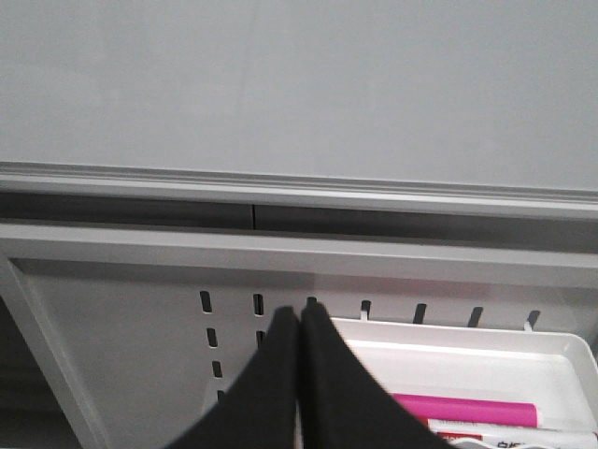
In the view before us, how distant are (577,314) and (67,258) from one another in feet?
1.159

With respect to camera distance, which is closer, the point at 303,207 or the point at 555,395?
the point at 303,207

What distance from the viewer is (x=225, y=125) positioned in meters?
0.247

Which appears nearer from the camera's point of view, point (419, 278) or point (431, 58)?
point (431, 58)

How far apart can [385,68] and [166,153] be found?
128mm

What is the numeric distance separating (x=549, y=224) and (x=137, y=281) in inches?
10.86

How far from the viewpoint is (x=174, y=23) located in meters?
0.218

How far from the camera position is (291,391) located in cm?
7.6

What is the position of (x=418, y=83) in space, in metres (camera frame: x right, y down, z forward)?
(0.057, -0.065, 0.227)

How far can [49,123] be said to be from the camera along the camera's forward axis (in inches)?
9.99

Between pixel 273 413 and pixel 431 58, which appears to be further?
pixel 431 58

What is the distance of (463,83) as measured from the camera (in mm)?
226

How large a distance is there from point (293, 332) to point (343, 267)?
0.669 feet

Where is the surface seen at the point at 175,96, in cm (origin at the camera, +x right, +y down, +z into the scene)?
(-6.6, -6.1, 23.9)

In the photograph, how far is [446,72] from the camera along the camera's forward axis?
0.732 feet

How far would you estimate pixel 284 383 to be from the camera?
78mm

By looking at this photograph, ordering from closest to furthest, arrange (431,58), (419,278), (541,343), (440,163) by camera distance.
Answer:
1. (431,58)
2. (440,163)
3. (419,278)
4. (541,343)

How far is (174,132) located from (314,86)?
0.081m

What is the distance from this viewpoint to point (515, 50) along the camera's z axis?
0.706ft

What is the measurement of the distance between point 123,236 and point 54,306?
0.106 metres

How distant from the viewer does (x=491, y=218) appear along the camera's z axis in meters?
0.274

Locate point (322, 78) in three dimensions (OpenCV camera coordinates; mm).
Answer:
(10, -68, 228)

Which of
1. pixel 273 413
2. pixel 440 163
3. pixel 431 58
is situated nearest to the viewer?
pixel 273 413
